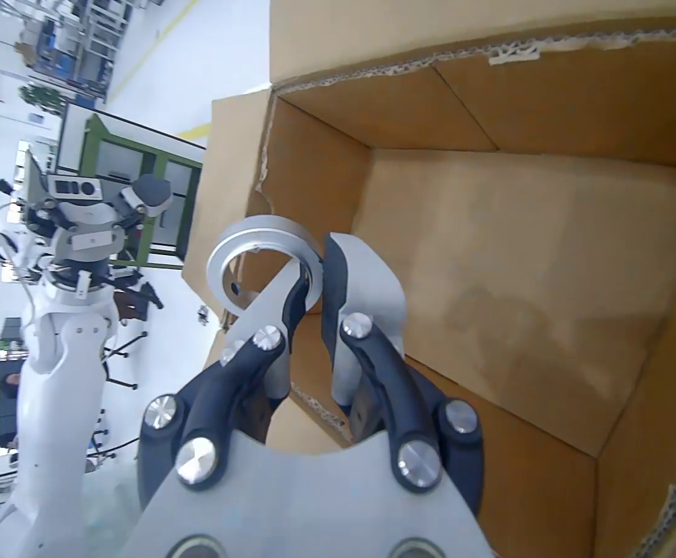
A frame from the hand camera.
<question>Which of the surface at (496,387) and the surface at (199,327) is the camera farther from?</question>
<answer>surface at (199,327)</answer>
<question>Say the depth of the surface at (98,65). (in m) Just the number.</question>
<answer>3.97</answer>
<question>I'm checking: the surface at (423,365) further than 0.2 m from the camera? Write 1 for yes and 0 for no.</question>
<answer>1</answer>
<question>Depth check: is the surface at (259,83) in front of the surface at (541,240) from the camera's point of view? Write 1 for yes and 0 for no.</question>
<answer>0</answer>
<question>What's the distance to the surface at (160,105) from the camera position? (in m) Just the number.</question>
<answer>2.79</answer>
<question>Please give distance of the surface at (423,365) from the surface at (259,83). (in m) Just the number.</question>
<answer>1.98</answer>
